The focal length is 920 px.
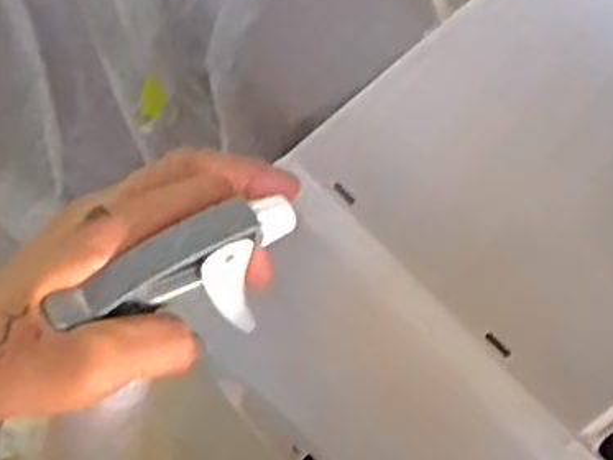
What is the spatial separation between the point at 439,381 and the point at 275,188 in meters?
0.114

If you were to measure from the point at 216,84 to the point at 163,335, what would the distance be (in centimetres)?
23.8

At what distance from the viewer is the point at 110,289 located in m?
0.326

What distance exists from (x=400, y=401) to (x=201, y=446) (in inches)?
6.60

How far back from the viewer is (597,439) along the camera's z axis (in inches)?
15.25

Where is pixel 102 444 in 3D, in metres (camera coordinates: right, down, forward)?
(-0.085, 0.090, 0.373)

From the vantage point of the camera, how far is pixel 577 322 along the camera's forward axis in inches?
14.46

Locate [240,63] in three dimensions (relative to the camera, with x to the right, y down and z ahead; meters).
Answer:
(-0.038, -0.092, 0.520)

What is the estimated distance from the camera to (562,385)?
0.383 meters

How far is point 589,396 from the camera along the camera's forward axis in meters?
0.376

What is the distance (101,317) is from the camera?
324mm

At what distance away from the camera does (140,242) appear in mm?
332

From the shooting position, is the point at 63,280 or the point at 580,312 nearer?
the point at 63,280

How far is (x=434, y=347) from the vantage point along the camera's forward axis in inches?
16.39

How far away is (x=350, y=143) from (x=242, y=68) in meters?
0.141

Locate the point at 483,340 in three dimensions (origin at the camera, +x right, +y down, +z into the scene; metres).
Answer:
(0.075, 0.048, 0.402)

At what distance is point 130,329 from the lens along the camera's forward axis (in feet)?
1.065

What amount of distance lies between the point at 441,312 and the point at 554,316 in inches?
2.09

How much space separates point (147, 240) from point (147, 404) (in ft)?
0.294

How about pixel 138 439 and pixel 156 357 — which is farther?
pixel 138 439
